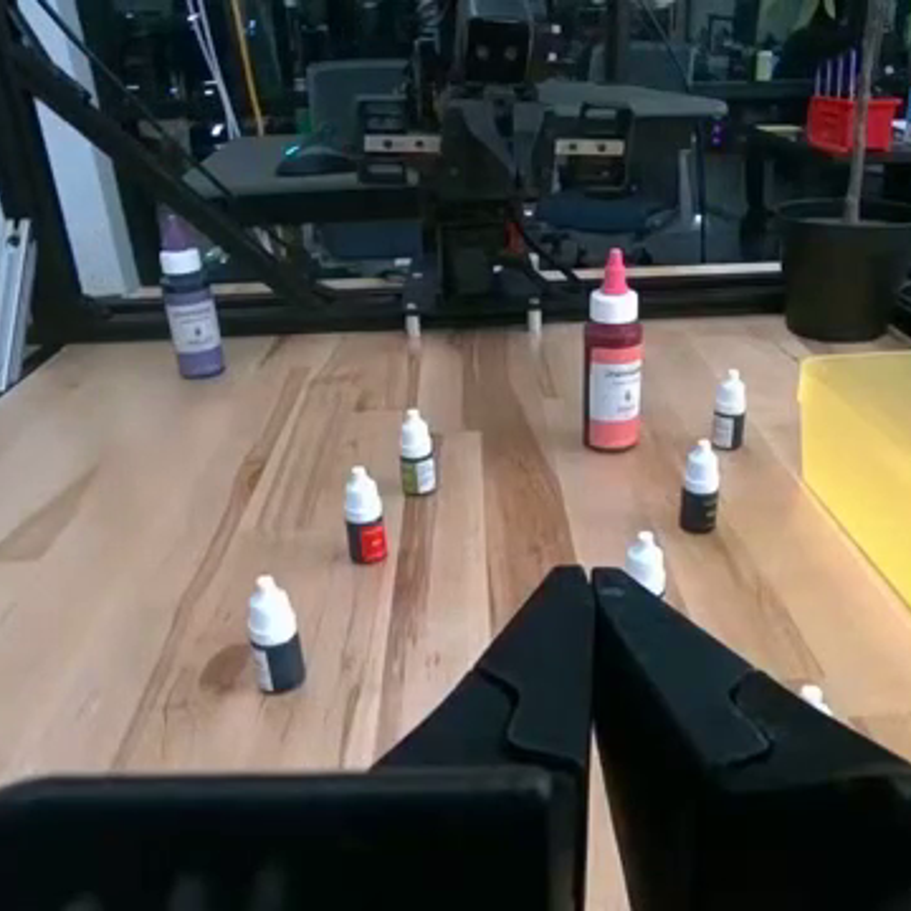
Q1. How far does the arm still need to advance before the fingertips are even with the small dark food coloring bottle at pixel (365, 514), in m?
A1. approximately 0.268 metres

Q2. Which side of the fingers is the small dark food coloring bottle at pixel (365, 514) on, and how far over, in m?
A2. 0.080 metres left

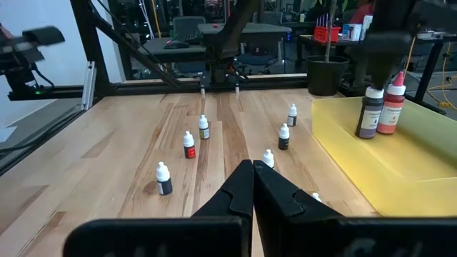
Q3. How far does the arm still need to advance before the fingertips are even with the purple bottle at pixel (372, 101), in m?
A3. approximately 0.315 metres

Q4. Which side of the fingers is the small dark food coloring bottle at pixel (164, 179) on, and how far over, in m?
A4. 0.100 metres left

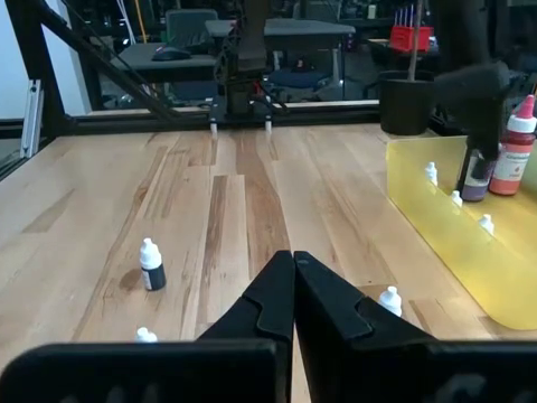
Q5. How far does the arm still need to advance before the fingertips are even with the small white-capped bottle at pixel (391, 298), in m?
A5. approximately 0.117 metres

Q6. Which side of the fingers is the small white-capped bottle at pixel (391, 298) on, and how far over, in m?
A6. 0.082 metres right

